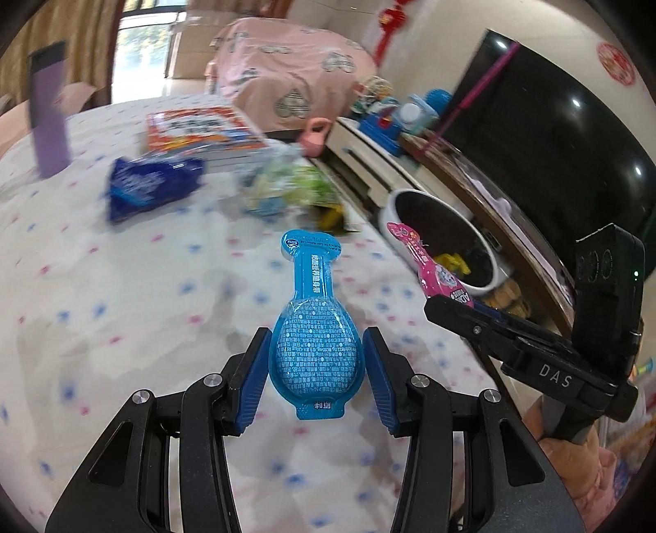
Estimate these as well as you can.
Is the spot at x=288, y=187 or the blue spoon-shaped packet at x=314, y=328 the nearer one? blue spoon-shaped packet at x=314, y=328
Which is nearer to the camera, would you say: the spot at x=446, y=102 or the spot at x=235, y=86? spot at x=446, y=102
From this vantage point, how far off is the table at x=123, y=308 (cm)? Just the number. 15.2
Please tell me the depth of the spot at x=378, y=115 as seen from the camera. Use cm. Just the number. 112.9
